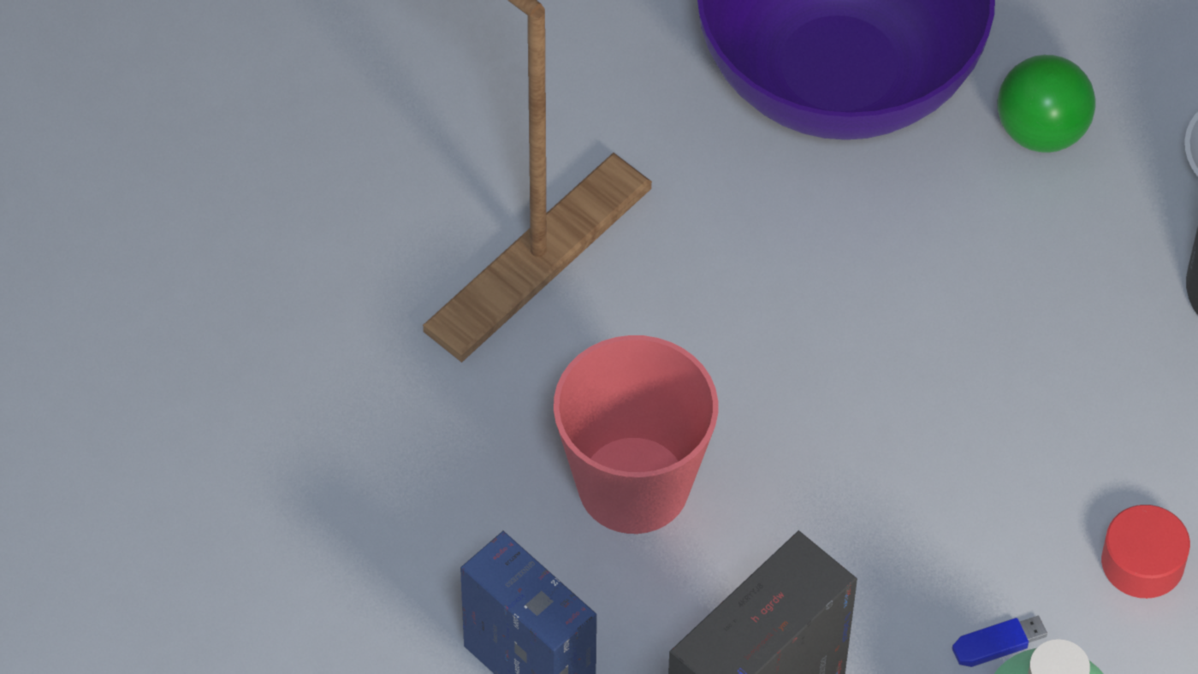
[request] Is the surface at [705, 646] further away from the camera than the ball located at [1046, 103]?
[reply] No
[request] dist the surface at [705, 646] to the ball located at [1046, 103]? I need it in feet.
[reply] 1.6 feet
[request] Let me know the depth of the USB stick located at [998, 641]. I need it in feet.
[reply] 7.4 feet
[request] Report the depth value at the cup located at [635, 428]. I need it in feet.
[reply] 7.6 feet
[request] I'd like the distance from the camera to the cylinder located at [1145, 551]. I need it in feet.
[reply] 7.5 feet
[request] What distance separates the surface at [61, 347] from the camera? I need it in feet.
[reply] 7.8 feet
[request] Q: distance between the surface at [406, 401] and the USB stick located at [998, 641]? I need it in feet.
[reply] 1.2 feet
